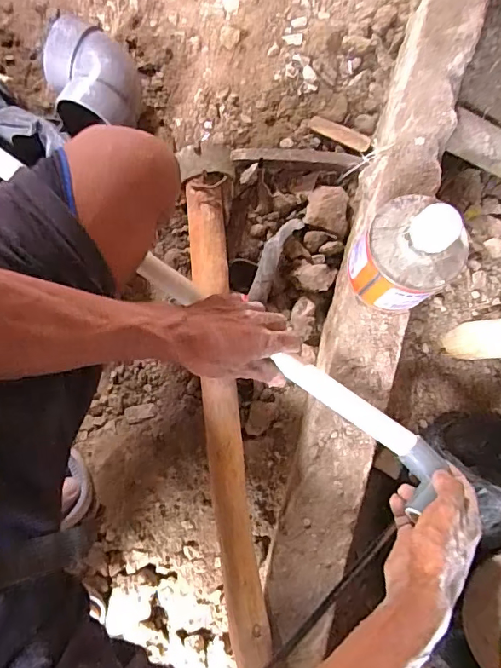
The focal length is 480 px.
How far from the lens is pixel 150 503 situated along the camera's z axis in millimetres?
556

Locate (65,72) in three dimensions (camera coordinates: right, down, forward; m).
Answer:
(-0.238, -0.336, 0.621)

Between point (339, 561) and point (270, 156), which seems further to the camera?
point (270, 156)

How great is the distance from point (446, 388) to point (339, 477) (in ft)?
0.701

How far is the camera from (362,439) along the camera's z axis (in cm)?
53.0

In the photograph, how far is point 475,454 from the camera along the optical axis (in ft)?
2.082

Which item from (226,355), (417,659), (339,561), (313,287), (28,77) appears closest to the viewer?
(417,659)

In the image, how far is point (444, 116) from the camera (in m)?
0.612

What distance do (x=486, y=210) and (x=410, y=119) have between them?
0.183 m

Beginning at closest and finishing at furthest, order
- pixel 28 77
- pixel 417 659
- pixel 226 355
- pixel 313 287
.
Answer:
1. pixel 417 659
2. pixel 226 355
3. pixel 313 287
4. pixel 28 77

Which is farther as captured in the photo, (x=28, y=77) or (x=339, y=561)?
(x=28, y=77)

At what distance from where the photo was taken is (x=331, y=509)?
0.518 meters

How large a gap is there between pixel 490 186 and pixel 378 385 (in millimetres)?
374

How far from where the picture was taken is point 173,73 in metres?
0.697

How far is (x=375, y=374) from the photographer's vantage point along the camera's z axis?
54.4 cm

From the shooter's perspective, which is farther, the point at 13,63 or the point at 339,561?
the point at 13,63

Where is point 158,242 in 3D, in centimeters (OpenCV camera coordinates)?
(-12.1, -12.1, 64.1)

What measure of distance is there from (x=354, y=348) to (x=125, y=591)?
0.372 metres

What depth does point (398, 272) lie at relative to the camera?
1.566ft

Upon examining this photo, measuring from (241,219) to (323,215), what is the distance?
0.360 feet

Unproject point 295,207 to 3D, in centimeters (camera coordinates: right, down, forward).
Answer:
(6.1, -17.3, 66.1)

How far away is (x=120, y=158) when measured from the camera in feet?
1.364

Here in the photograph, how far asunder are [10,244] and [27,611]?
0.833 feet
